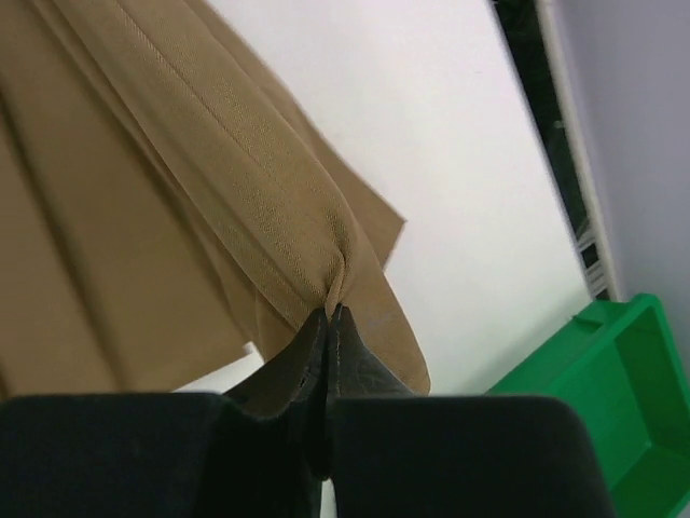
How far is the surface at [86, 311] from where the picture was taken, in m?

It's 0.25 m away.

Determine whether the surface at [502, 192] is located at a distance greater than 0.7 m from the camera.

nope

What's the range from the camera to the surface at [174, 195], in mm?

That's 263 mm.

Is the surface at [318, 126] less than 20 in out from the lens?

yep

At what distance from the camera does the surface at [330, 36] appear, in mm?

About 334 mm from the camera.

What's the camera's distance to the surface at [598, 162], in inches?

The depth is 18 in.

